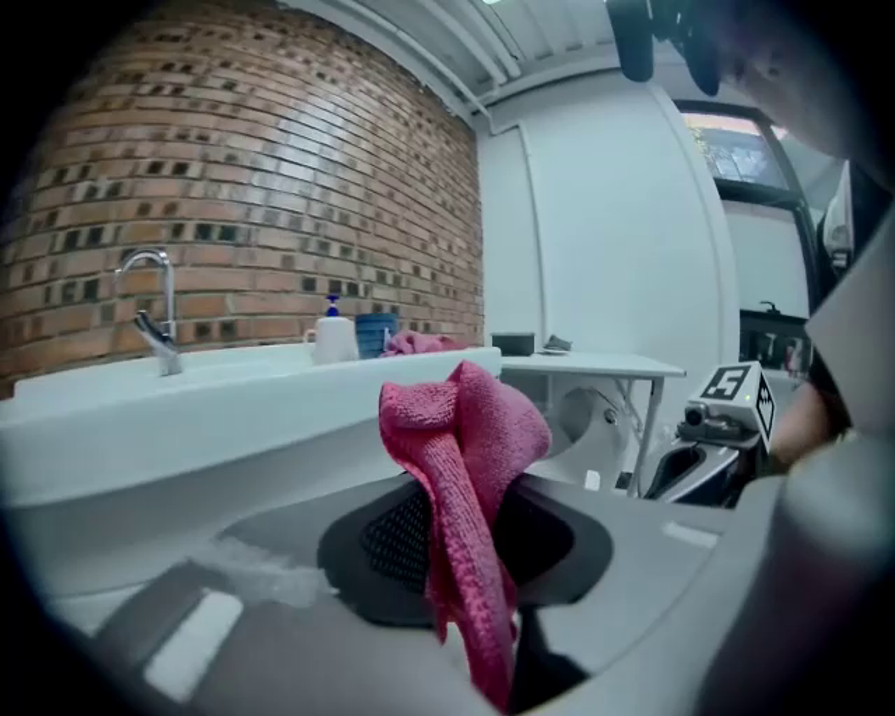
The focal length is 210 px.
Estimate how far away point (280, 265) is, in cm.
44.6
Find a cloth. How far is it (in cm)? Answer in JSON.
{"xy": [409, 341], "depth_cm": 30.4}
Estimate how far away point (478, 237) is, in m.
1.22
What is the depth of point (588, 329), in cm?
98.2
